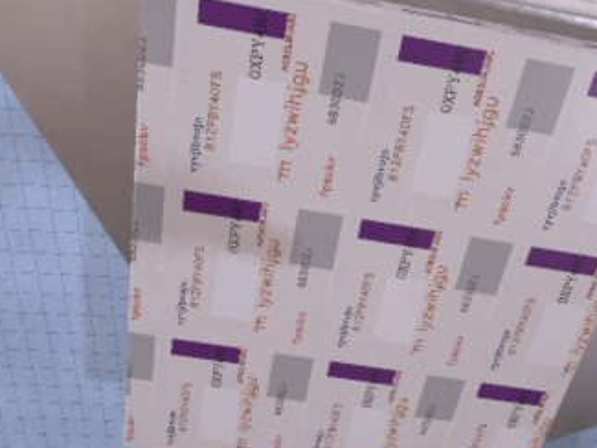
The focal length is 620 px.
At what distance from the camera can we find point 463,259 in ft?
0.612

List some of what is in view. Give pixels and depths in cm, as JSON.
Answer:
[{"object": "box", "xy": [373, 224], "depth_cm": 18.3}]

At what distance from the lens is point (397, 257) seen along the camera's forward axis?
0.187m

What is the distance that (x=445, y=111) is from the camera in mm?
168

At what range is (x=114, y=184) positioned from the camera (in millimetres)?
218

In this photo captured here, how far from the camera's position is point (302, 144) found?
0.174 metres

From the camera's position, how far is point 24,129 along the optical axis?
21.2 cm

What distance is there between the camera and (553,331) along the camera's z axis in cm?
19.6
